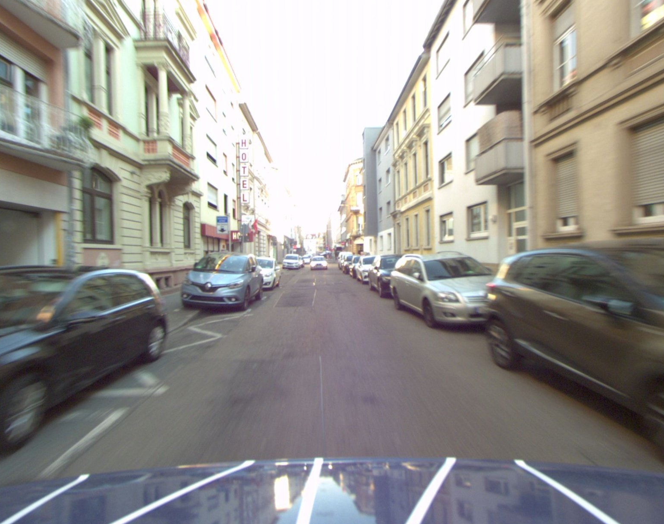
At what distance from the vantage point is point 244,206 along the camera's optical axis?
30801mm

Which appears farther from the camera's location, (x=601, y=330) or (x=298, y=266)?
(x=298, y=266)

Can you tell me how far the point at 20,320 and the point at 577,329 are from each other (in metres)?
6.11

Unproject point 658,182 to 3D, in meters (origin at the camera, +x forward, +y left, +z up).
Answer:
(7.26, -5.87, 1.42)

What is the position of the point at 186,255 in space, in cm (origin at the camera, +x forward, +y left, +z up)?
(1732, 659, 30)

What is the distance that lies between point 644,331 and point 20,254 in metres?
10.9

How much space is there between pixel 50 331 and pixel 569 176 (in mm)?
10823

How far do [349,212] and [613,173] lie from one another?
68433 millimetres

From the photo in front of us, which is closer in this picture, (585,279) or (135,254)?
(585,279)

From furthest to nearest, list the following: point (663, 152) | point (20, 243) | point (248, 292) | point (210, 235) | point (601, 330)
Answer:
point (210, 235) → point (248, 292) → point (20, 243) → point (663, 152) → point (601, 330)

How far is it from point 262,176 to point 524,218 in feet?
104

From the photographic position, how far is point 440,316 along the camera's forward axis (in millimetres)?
7424

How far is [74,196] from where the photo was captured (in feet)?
30.4

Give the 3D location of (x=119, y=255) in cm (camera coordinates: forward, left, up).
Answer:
(1147, 637, 19)

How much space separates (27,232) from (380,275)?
10.1 m

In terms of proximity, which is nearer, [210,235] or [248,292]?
[248,292]

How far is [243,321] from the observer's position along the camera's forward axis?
10.0m

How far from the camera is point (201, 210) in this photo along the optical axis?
1949 cm

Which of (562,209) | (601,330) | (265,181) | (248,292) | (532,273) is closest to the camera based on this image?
(601,330)

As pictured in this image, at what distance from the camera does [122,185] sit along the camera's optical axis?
454 inches

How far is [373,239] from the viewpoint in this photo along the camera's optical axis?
140 feet

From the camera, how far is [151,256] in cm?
1356

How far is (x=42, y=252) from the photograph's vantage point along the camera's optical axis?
8557 mm
